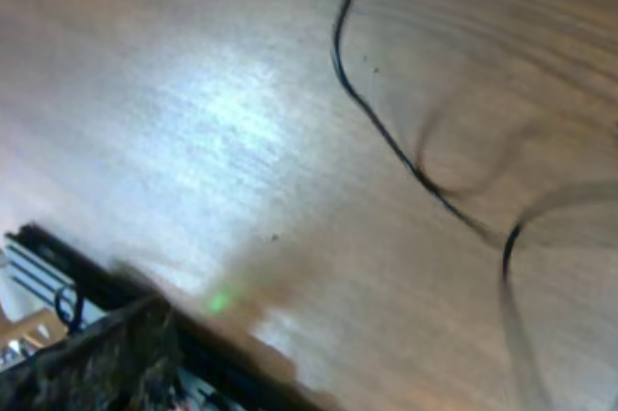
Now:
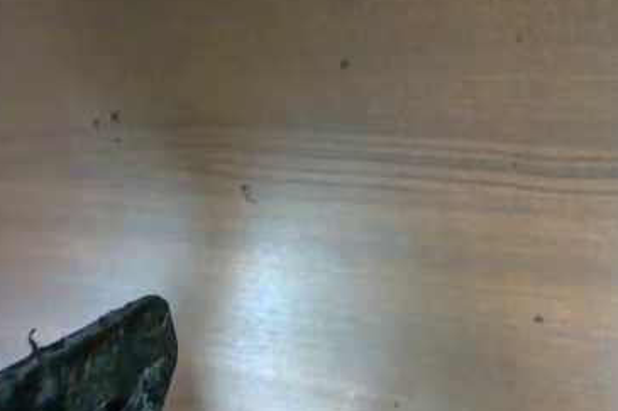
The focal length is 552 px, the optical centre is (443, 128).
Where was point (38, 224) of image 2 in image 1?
[227, 35]
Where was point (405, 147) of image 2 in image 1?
out of view
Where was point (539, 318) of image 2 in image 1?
out of view
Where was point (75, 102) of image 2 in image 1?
out of view
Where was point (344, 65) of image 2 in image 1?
out of view
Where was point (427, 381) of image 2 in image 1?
out of view
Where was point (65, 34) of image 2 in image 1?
out of view
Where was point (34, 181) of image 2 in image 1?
out of view
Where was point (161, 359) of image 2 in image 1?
on the gripper
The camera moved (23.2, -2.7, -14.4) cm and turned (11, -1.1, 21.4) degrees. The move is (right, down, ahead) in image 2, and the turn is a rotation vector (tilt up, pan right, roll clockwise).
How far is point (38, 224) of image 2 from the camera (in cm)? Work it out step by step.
Match in image 1: (227, 35)
Lens distortion: too large to triangulate
Depth by eye ≈ 47.9 cm
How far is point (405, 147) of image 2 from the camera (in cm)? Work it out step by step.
Match in image 1: out of view, so can't triangulate
Depth by eye ≈ 34.1 cm
